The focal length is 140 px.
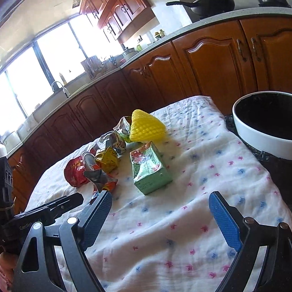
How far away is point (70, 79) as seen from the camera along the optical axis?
1547 mm

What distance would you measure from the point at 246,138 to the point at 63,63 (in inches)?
87.74

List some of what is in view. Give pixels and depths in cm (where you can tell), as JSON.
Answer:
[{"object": "window", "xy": [44, 67]}, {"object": "sink faucet", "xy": [66, 91], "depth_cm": 144.2}, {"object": "pale countertop", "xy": [244, 13]}]

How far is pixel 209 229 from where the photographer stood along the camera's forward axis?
0.353 ft

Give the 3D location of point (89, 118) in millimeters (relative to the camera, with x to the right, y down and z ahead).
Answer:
(-606, -292, 1371)

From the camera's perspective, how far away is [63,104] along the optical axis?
3.976ft

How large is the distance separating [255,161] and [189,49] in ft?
2.330

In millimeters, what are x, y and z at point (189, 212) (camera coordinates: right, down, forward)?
(43, 68, 123)

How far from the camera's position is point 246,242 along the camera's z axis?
0.042 m

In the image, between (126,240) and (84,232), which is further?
(126,240)

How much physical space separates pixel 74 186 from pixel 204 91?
78.2 cm

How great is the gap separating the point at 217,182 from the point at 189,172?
4.6 centimetres

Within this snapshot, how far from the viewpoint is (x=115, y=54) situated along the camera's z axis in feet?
5.000

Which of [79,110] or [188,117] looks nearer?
[188,117]

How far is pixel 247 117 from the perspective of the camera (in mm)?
219

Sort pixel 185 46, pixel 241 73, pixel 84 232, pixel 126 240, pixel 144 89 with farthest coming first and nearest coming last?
1. pixel 144 89
2. pixel 185 46
3. pixel 241 73
4. pixel 126 240
5. pixel 84 232

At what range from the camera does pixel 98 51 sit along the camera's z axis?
1.621 metres

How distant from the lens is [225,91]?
584 mm
